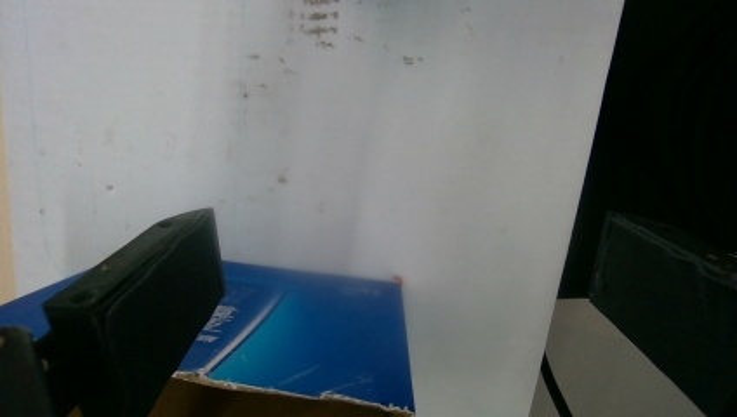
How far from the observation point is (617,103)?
0.42m

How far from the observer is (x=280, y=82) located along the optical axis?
312mm

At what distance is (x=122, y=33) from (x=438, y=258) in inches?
12.83

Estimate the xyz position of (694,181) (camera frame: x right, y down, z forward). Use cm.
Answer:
(35.8, -3.0, 41.2)

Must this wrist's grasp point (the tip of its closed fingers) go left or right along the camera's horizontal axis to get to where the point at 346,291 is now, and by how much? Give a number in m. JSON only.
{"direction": "left", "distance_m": 0.028}

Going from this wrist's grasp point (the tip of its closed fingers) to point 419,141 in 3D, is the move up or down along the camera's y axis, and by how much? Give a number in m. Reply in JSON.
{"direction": "up", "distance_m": 0.064}

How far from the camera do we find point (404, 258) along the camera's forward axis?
0.34 metres

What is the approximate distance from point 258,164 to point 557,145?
0.25m

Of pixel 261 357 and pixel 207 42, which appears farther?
pixel 207 42

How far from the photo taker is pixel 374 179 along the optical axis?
325 mm

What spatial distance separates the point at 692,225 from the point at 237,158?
19.61 inches

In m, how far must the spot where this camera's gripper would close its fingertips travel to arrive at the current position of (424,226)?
0.22

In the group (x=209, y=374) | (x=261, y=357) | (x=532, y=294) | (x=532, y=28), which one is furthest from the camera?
(x=532, y=294)

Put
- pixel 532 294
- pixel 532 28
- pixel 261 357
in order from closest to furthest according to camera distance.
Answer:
pixel 261 357, pixel 532 28, pixel 532 294

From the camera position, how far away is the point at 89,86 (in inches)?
12.44

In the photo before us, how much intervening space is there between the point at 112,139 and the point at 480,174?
31.9 centimetres

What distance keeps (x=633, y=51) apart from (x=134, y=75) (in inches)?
19.59

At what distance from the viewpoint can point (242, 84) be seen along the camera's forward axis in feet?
1.02

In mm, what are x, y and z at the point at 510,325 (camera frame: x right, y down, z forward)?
(131, 109, 349)

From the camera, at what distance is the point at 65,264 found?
348mm

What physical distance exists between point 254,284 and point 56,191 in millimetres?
204

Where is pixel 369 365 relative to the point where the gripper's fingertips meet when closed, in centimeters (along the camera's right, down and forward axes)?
(-0.9, 8.2, 10.0)

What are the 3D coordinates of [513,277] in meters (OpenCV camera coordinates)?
(0.131, 0.062, 0.340)

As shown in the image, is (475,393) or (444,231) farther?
(475,393)

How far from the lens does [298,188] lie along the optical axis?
0.33m

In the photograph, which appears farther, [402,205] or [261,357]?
[402,205]

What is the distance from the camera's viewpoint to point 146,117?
0.32 metres
